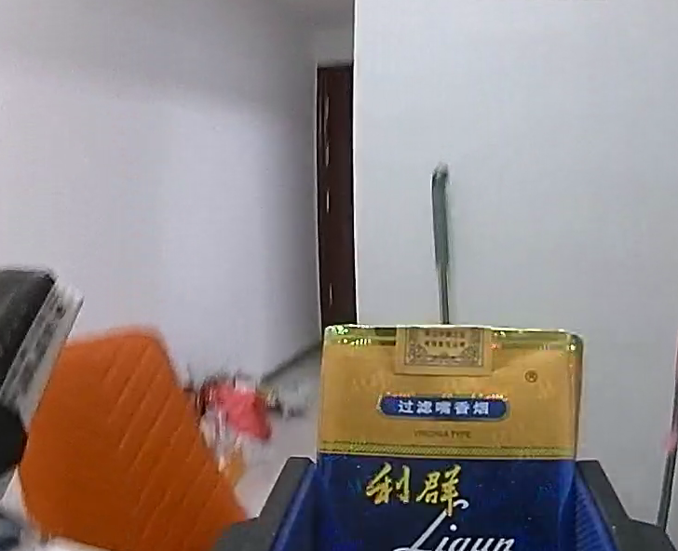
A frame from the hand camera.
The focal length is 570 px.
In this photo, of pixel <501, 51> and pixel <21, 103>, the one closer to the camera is pixel <501, 51>.
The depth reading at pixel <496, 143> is 1.3 m.
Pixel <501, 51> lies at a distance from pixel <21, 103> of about 1.7 m.
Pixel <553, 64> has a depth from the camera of 1.2 m.
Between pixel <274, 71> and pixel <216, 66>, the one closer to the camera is pixel <216, 66>.
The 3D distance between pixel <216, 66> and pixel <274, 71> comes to 0.7 m.
